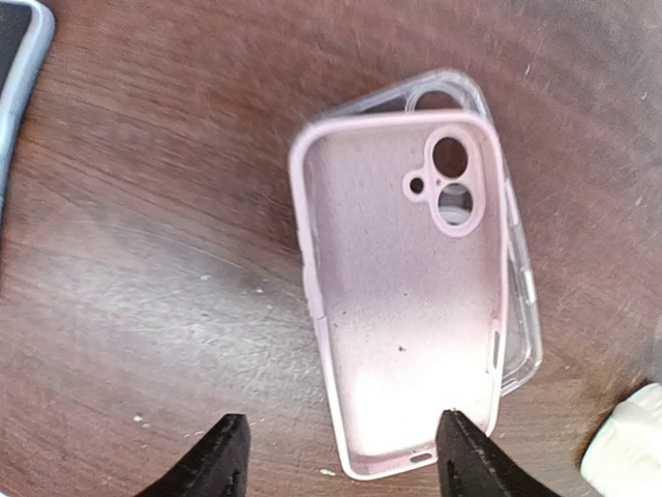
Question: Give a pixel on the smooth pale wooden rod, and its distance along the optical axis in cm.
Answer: not found

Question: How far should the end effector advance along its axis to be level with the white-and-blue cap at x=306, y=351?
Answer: no white-and-blue cap in view

Question: At which pixel can you see a pink phone case, and how far away, in cm?
Answer: x=409, y=300, 13.0 centimeters

